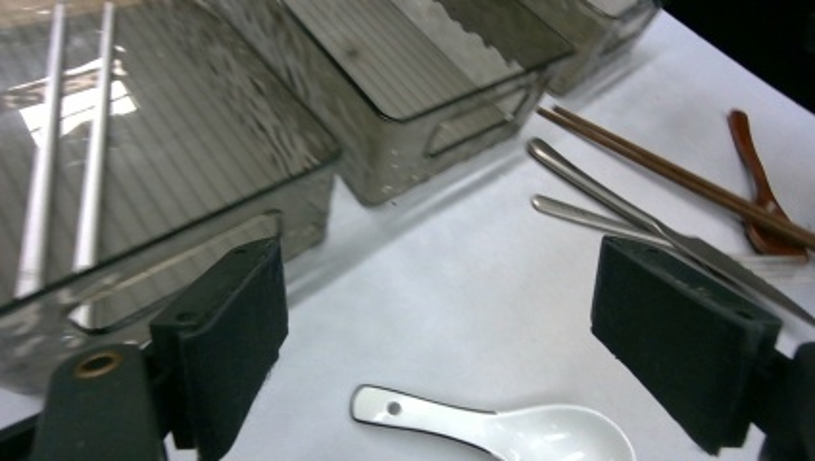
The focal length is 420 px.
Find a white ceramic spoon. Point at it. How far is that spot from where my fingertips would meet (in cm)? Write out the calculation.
Where the fingertips would meet: at (442, 258), depth ≈ 11.4 cm
White ceramic spoon: at (500, 433), depth ≈ 20.0 cm
Forward = object depth − fingertip depth = 20.0 − 11.4 = 8.6 cm
Right of the fingertips ≈ 3.5 cm
Down from the fingertips ≈ 9.0 cm
Total distance = √(forward² + right² + down²) = √(8.6² + 3.5² + 9.0²) = 12.9 cm
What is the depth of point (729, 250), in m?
0.313
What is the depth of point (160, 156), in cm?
24.4
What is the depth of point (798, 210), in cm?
35.6
